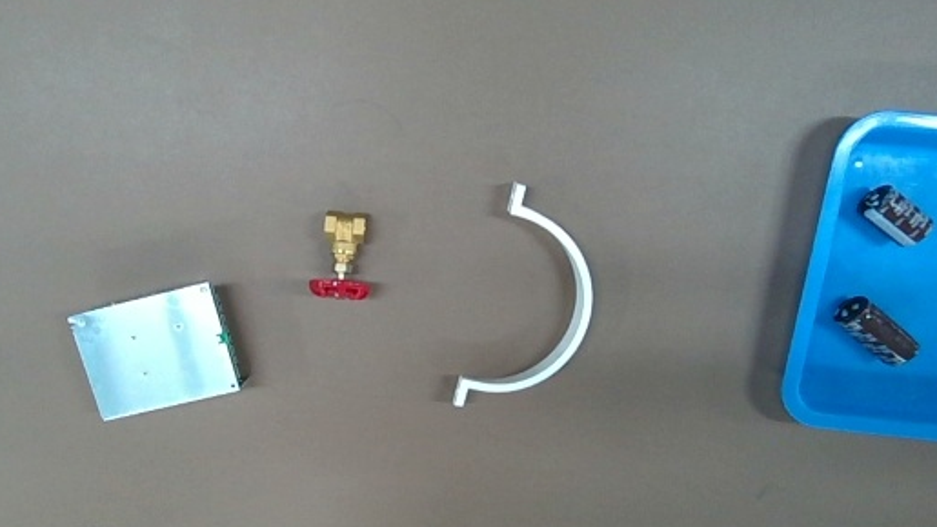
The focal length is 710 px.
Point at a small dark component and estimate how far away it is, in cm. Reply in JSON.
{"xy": [865, 322], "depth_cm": 58.0}
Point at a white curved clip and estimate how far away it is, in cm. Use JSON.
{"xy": [543, 371], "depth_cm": 60.7}
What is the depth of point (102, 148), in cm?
61.4
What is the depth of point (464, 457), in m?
0.65
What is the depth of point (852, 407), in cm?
61.1
